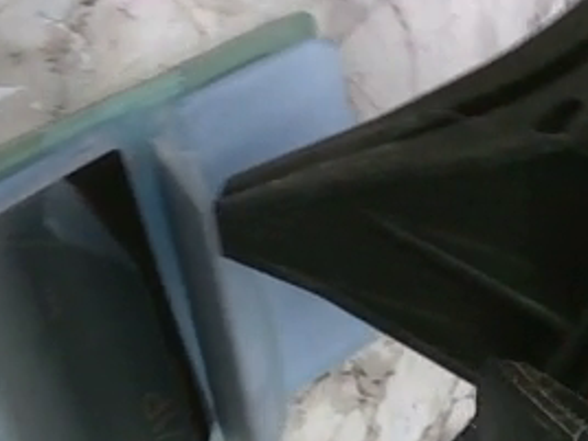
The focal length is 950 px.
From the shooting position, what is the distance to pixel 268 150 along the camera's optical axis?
0.260m

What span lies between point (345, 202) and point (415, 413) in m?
0.178

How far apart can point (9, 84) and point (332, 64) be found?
10.9 centimetres

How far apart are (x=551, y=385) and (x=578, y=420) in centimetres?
1.5

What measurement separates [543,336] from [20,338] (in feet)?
0.364

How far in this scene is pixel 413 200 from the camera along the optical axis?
19.2 cm

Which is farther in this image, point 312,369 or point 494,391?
point 312,369

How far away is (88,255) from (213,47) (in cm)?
7.4

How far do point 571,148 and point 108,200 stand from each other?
0.348 feet

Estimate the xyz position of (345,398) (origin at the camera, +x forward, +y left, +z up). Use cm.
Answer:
(31.7, -1.7, -6.0)

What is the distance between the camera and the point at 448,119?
0.195m

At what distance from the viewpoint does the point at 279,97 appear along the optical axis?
0.267 m

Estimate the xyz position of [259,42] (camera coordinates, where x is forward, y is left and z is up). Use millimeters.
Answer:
(273, 10, 50)

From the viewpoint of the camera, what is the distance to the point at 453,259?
196mm

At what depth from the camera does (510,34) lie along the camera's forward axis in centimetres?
39.7

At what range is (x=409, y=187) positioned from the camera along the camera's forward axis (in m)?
0.191

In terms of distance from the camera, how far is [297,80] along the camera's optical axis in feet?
0.898

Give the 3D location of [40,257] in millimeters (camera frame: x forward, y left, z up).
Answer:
(207, 56, -8)

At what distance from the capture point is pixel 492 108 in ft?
0.637
